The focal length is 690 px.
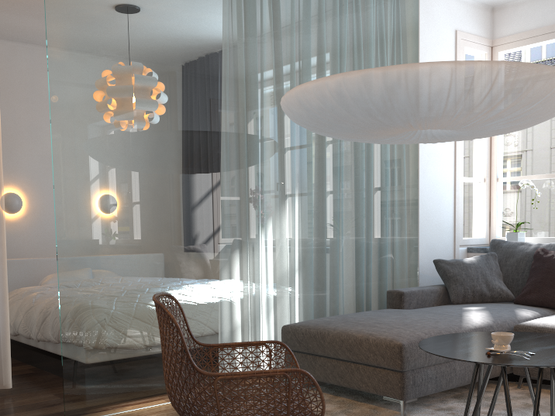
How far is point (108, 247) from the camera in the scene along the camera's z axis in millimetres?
3655

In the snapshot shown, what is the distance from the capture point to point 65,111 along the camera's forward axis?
3549 mm

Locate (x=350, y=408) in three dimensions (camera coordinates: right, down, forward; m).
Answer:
(0.40, 1.09, 3.63)

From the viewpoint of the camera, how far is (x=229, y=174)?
13.7ft

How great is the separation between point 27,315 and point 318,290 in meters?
2.06

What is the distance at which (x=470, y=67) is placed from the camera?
282 centimetres

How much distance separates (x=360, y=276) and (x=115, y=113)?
2.09 m

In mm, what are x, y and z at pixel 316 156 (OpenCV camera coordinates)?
(261, -335, 4645)

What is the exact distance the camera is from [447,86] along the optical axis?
2868 mm

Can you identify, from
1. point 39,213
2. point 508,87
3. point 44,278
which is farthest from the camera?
point 39,213

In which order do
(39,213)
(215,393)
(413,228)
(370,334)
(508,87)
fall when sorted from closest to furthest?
(215,393), (508,87), (370,334), (413,228), (39,213)

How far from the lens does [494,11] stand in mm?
5946

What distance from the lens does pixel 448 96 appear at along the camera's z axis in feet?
9.57

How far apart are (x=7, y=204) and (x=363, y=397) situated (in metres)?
4.15

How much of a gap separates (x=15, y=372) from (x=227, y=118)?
2407 mm

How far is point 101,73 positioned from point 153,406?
1.83m

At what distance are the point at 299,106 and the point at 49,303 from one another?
243cm

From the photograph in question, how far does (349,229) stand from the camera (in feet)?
15.8

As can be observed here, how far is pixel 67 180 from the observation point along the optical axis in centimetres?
353

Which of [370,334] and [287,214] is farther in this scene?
[287,214]

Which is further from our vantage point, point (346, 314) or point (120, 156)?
point (346, 314)

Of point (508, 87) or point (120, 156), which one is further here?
point (120, 156)

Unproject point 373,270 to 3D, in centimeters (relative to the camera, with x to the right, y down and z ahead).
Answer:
(70, 46, 497)
